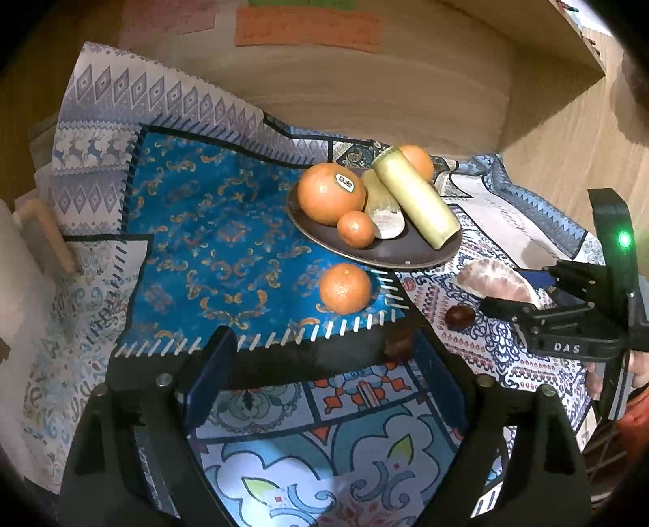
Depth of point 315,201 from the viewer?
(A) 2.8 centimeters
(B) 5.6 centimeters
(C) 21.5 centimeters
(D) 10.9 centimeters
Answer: C
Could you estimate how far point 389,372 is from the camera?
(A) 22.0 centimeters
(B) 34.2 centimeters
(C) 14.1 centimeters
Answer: C
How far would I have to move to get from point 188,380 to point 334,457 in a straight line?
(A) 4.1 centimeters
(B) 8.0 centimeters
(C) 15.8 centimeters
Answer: B
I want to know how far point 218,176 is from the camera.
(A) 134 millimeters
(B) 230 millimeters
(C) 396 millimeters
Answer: B
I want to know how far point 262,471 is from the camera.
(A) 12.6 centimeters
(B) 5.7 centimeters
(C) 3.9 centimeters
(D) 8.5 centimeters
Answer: D
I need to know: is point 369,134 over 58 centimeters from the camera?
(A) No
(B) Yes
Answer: A
